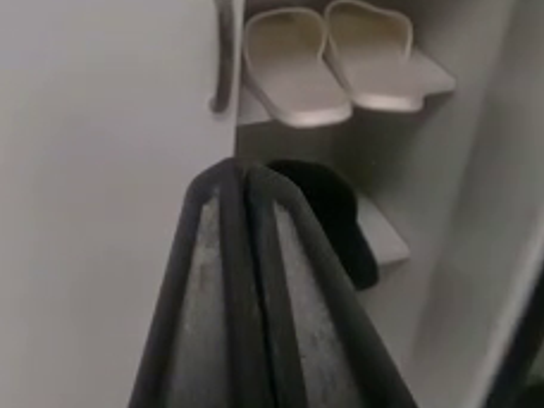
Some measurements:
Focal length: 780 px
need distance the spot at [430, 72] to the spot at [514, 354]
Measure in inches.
15.3 inches
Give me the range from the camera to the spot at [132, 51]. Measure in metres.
0.478 metres
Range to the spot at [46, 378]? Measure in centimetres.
62.4 centimetres
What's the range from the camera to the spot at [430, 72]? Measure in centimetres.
70.3 centimetres
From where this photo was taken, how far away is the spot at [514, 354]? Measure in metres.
0.927 metres
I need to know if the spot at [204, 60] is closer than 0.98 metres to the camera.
Yes
